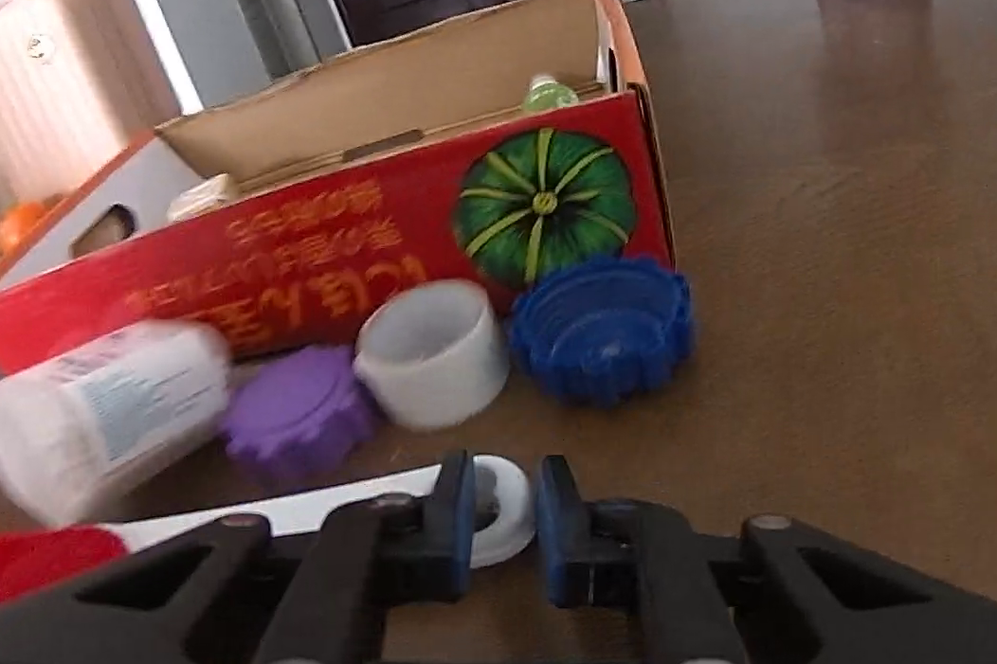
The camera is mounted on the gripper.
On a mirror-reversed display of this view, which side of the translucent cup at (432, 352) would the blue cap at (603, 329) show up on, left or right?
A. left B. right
A
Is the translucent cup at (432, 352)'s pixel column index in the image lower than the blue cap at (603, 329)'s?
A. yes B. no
A
